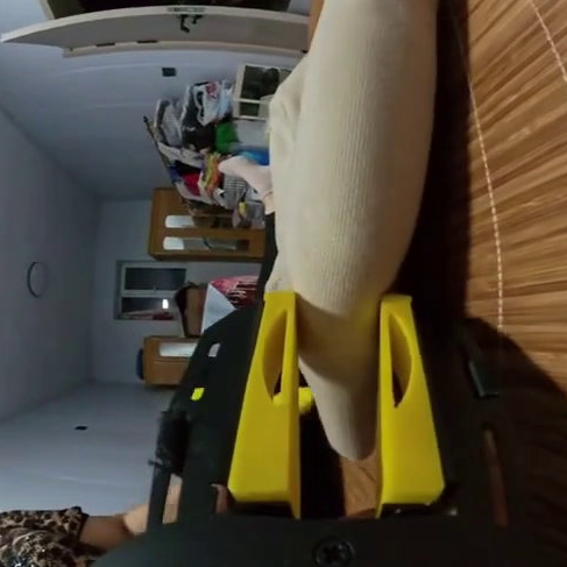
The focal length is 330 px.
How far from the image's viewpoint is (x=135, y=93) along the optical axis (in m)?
2.995

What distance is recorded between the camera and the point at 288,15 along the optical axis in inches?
59.37

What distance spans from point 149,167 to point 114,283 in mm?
2418

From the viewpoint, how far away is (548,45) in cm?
9.5

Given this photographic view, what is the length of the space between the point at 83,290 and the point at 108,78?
13.062ft

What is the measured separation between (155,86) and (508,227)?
12.100 ft

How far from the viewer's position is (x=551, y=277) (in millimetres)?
108

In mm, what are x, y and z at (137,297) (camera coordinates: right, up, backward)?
(-2755, -225, -5919)

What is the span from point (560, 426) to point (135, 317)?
21.302ft

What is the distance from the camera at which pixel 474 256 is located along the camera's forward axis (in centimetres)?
16.1

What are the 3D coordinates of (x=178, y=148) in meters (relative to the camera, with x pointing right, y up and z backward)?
(-1.120, 1.394, -3.217)

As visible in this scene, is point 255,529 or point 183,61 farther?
point 183,61

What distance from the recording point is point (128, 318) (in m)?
5.862

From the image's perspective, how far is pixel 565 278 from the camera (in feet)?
0.330

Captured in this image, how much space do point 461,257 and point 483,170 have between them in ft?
0.173

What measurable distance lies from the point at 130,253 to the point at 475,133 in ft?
21.251

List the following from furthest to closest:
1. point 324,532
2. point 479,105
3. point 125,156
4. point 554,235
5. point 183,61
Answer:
point 125,156
point 183,61
point 479,105
point 554,235
point 324,532

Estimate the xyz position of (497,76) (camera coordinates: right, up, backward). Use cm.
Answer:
(11.1, 11.8, -13.3)

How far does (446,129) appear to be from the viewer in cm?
18.4

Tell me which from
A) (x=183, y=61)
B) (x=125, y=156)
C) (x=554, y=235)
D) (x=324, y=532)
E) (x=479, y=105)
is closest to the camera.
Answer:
(x=324, y=532)

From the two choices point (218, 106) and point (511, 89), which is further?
point (218, 106)

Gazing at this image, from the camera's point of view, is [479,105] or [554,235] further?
[479,105]

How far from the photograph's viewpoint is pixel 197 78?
9.256 ft
